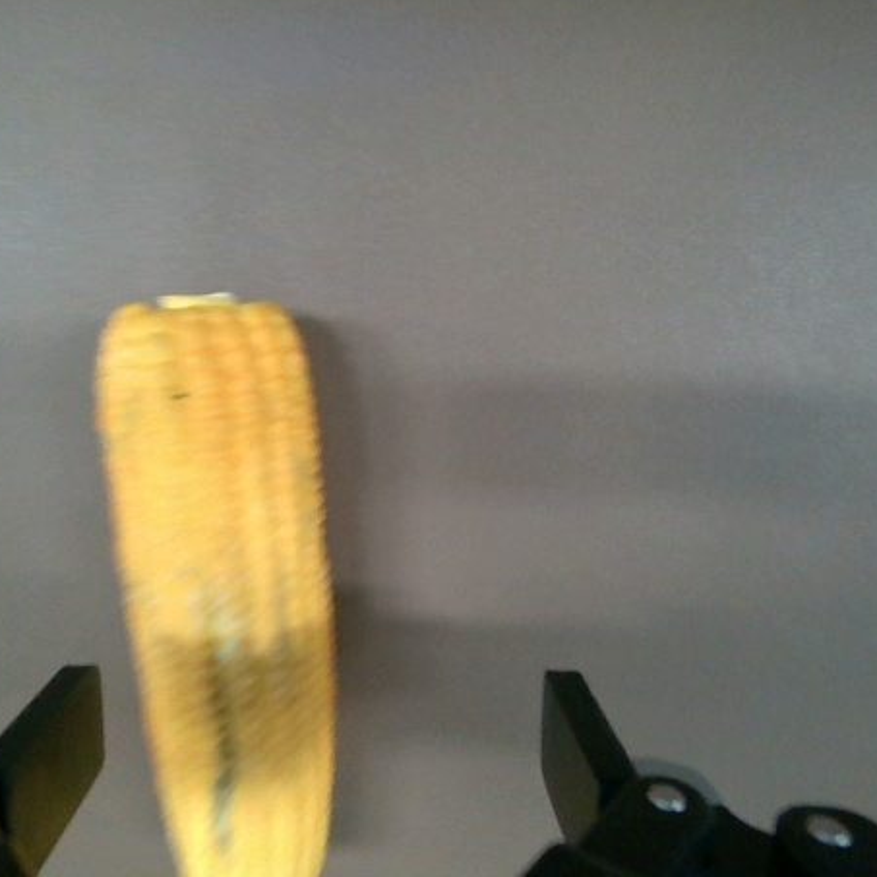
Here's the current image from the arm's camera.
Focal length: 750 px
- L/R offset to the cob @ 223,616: 0.8 inches left
